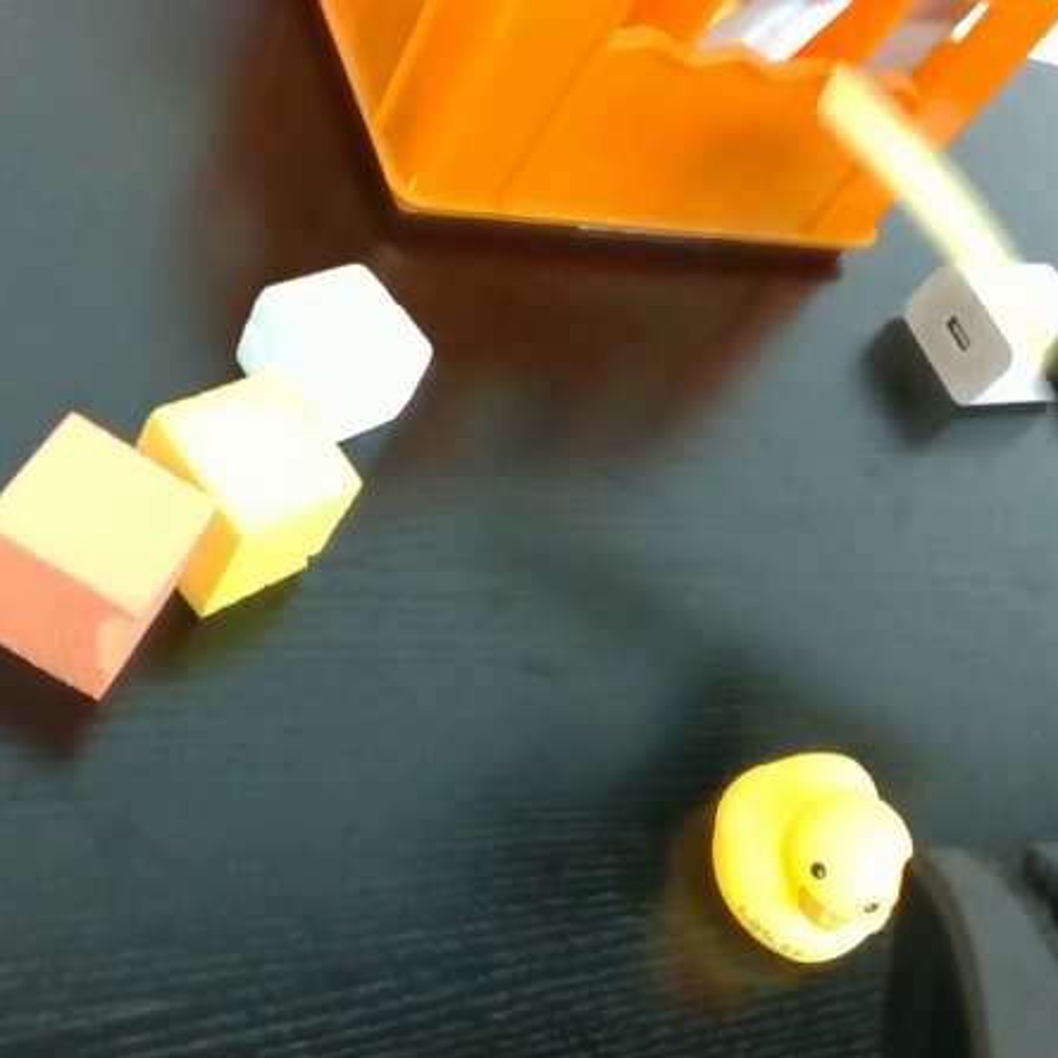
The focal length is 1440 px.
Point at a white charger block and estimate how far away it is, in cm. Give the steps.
Position in the image: (330, 332)
Endpoints: (264, 289), (410, 396)
Apparent size = √((410 - 264)² + (396 - 289)²) = 181 px
True size ≈ 4.8 cm
Depth = focal length × true size / apparent size = 1440 × 4.8 / 181 = 38.2 cm
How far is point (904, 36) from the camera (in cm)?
45.9
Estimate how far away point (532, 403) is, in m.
0.433
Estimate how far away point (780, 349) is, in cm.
50.2
